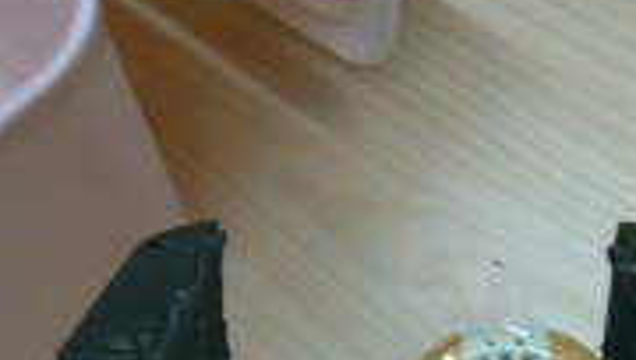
With the surface at (351, 284) set to zero depth, the surface at (196, 65) sits at 1.9 inches.
With the surface at (86, 40) set to zero depth, the surface at (634, 114) sits at 5.2 inches.
With the surface at (121, 75) set to zero depth, the surface at (436, 178) sits at 4.2 inches.
